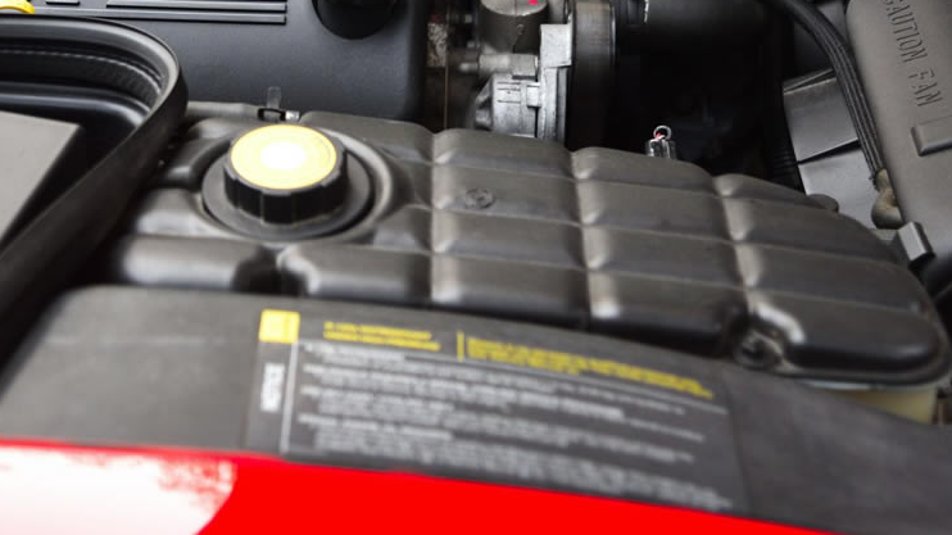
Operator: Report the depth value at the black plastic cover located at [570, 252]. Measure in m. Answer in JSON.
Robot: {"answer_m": 1.36}
